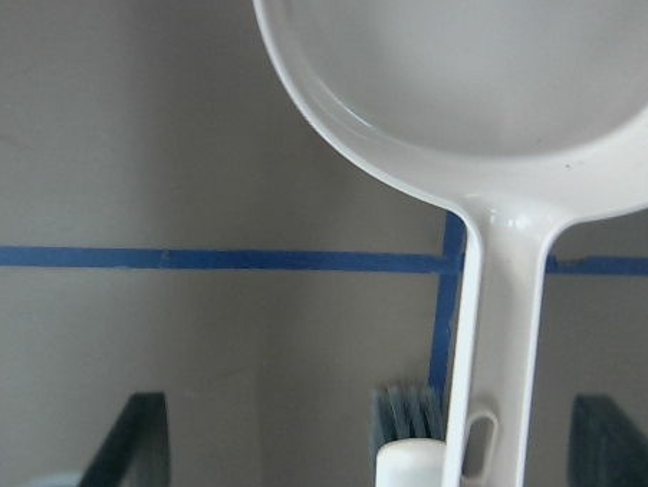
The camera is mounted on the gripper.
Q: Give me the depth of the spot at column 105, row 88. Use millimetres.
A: 292 mm
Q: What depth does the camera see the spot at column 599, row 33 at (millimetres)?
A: 302 mm
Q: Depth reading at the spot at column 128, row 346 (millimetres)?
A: 319 mm
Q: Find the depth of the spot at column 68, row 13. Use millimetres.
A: 283 mm
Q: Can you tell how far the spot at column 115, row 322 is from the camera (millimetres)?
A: 316 mm
